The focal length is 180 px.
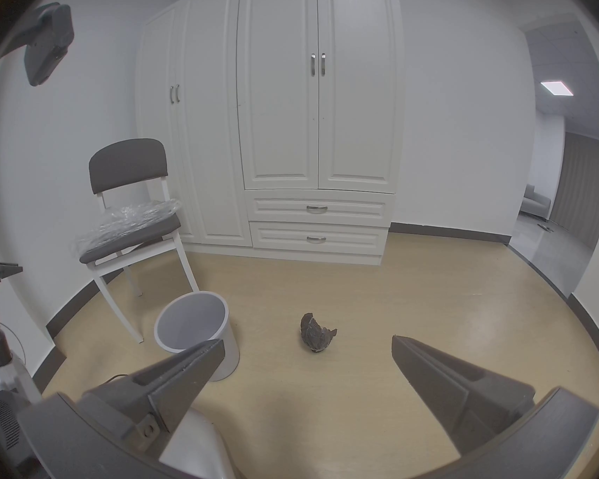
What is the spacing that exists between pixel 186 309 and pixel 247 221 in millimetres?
634

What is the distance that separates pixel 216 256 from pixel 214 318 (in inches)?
28.29

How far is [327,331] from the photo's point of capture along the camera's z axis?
1.781ft

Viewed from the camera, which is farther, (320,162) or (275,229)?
(275,229)

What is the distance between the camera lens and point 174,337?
1.534 feet

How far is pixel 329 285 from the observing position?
36.02 inches

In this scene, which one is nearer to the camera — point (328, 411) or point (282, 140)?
point (328, 411)

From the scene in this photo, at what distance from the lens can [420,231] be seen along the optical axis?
1.437 m

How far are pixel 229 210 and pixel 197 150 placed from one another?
1.289 ft

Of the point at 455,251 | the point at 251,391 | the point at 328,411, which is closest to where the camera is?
the point at 328,411

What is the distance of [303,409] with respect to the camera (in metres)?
0.404

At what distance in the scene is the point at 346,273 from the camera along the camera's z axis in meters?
1.004

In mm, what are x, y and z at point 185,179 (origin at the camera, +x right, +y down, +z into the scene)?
(-700, -376, 993)

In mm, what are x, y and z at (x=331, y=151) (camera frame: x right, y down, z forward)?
(151, -420, 814)

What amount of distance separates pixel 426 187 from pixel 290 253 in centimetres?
120.9

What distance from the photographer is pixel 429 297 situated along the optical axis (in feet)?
2.575

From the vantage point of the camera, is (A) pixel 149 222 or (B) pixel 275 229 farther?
(B) pixel 275 229

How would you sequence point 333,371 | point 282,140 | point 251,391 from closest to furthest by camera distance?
point 251,391, point 333,371, point 282,140

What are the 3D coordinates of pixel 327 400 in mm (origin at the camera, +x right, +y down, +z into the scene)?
(80, 483, 423)

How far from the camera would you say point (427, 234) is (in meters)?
1.432

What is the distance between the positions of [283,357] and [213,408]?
0.292 meters

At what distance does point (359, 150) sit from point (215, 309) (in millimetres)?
889

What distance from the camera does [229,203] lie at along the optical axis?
1.022 meters
